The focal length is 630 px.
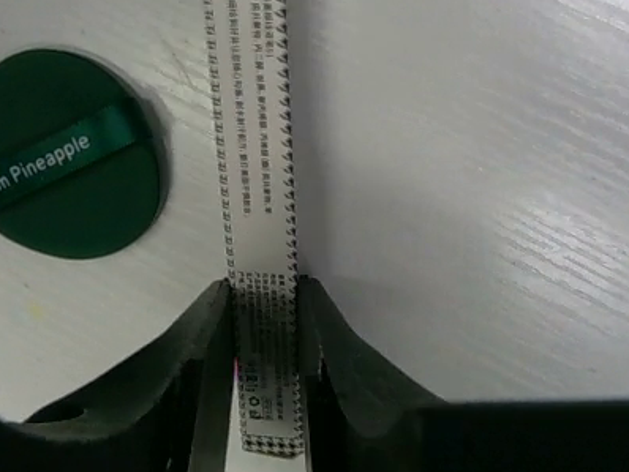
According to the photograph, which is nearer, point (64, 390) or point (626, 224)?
point (626, 224)

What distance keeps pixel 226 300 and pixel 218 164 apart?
0.034 meters

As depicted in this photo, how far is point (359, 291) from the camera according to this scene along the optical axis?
0.153m

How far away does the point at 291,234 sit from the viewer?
0.136 metres

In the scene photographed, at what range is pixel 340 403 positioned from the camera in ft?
0.251

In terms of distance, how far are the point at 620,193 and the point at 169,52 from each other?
10.1 centimetres

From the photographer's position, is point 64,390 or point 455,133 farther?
point 64,390

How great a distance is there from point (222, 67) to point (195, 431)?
0.073 metres

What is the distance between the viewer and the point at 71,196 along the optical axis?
0.149 metres

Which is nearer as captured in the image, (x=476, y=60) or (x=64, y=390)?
(x=476, y=60)

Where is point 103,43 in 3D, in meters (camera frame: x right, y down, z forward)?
(-0.048, -0.044, 0.137)

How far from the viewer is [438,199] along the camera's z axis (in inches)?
5.52

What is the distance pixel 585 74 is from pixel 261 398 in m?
0.101

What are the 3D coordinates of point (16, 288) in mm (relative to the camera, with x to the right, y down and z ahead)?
(-82, 14, 170)

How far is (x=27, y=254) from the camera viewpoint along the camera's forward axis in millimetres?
165

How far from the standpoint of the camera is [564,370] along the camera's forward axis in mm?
153

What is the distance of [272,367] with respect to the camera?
0.148m

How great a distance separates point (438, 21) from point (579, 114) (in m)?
0.034

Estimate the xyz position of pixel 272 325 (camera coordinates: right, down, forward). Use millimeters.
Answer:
(-10, 21, 144)

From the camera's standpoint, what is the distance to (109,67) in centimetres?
13.9

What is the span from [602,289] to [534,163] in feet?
0.112
